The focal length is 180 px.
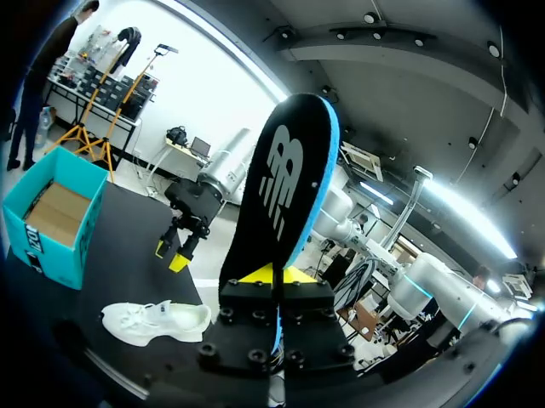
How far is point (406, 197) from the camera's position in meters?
4.518

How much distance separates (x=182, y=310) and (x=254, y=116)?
3633mm

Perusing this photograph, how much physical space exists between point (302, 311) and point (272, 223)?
6.7 centimetres

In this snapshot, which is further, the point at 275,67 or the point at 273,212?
the point at 275,67

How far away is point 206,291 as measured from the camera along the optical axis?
1458 mm

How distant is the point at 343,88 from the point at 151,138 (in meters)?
3.927

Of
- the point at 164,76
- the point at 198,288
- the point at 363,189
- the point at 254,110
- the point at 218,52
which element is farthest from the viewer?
the point at 363,189

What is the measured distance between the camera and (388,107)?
2.641 meters

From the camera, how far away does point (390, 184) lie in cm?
470.3

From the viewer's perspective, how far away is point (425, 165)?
3.123 metres

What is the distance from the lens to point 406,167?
152.69 inches

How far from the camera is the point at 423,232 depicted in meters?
4.552

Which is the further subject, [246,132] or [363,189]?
[363,189]

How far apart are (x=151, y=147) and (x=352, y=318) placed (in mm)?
3586

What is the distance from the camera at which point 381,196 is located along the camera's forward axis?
5.042 metres

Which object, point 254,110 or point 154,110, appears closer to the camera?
point 154,110

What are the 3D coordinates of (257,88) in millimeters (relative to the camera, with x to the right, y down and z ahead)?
(-375, -2220, 3075)

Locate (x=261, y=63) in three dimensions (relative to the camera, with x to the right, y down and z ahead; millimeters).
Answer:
(-273, -2423, 2493)

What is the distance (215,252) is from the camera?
7.011ft

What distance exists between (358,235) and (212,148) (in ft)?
10.346

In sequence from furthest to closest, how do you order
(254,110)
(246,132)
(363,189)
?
1. (363,189)
2. (254,110)
3. (246,132)

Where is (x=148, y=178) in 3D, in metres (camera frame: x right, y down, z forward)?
(-2.179, -0.375, 2.483)

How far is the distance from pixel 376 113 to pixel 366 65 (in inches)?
50.67
